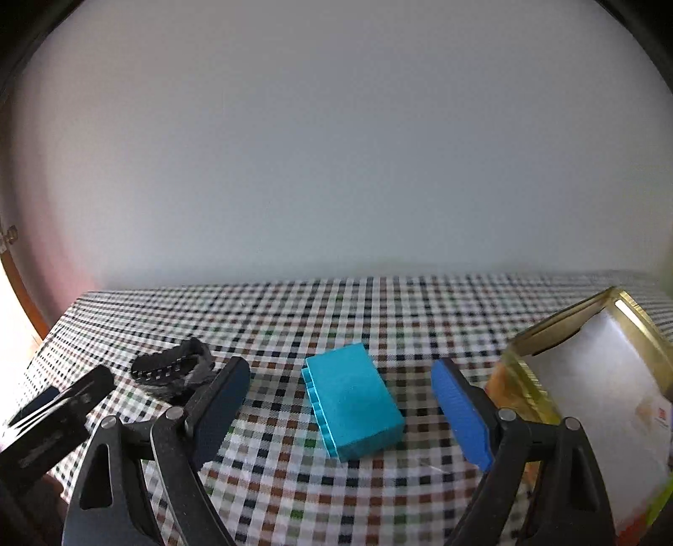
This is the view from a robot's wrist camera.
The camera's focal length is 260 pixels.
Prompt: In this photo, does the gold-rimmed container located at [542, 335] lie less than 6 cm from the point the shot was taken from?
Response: Nope.

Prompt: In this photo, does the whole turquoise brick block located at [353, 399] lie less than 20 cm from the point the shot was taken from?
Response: Yep.

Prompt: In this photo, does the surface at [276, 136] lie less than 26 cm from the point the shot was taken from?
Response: Yep.

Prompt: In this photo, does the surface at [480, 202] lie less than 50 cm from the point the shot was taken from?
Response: Yep.

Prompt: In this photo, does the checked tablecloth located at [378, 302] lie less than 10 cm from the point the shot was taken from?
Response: Nope.

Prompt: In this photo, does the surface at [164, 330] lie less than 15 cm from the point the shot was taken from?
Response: Nope.

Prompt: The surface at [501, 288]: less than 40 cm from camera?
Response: Yep.

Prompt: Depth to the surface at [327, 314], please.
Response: 21.7 cm from the camera.

